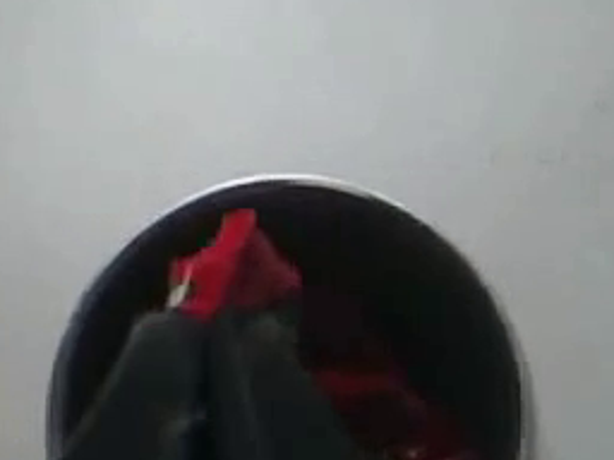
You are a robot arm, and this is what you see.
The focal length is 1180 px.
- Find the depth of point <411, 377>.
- It's roughly 21 cm from the lens.
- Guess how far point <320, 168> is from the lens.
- That's 27 cm.
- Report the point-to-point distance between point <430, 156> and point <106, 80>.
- Straight line: 8 cm.
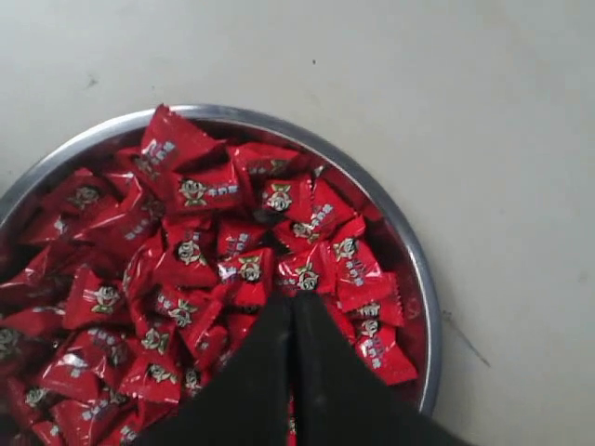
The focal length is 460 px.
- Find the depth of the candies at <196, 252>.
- It's roughly 22 cm from the lens.
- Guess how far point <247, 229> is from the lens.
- That's 24 cm.
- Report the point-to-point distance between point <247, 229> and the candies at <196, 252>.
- Straight line: 3 cm.
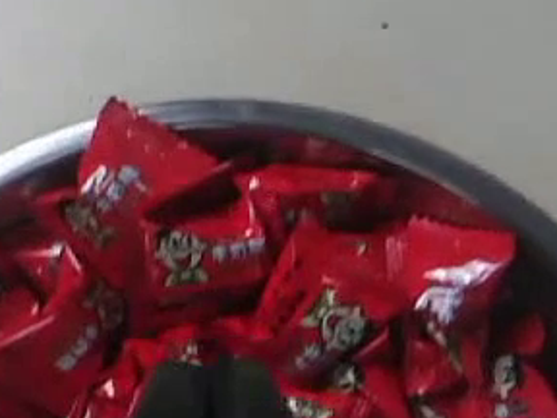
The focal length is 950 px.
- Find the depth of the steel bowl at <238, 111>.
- It's roughly 24 cm from the lens.
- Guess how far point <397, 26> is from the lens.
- That's 28 cm.
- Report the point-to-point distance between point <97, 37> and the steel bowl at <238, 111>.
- Straight line: 7 cm.
